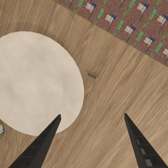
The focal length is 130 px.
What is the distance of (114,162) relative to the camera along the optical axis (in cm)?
33.6

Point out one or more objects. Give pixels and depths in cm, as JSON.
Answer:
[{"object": "bolt", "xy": [93, 76], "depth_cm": 28.3}, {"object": "plate", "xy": [31, 82], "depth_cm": 32.5}]

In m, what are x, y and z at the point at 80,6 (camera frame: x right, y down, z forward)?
(-0.020, -0.655, 1.095)

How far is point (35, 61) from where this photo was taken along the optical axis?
309mm

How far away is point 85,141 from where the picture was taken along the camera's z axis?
33.9cm

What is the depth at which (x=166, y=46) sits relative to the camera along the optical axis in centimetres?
101.2

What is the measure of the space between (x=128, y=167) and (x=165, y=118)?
0.166m

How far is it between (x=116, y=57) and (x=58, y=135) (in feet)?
0.814

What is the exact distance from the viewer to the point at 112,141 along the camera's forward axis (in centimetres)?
32.2

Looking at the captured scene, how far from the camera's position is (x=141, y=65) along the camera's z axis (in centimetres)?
26.1

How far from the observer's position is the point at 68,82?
29.8 centimetres

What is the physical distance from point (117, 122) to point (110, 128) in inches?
0.90

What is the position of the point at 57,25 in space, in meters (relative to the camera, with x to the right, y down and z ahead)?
(-0.054, -0.124, 0.282)

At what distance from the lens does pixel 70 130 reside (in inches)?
13.38
